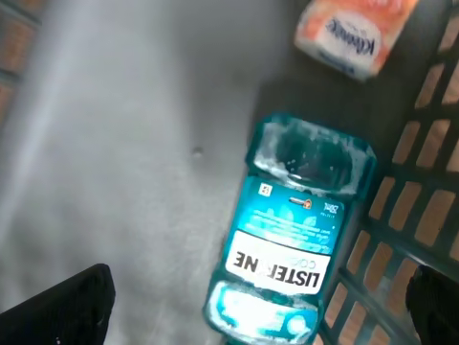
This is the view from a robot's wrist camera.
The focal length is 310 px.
Must the end effector translate rightward to align with the orange Kleenex tissue pack at (357, 28)?
yes
Is the orange Kleenex tissue pack at (357, 28) higher or lower than the gripper's aim point in the wrist camera, and by what distance?
6.8cm up
Lateral shift needed to align the end effector with the teal Listerine mouthwash bottle at (292, 230)?
2.0cm to the right
What is the forward (approach-axis) distance from the jaw tips to the orange Kleenex tissue pack at (357, 28)?
about 13.7cm
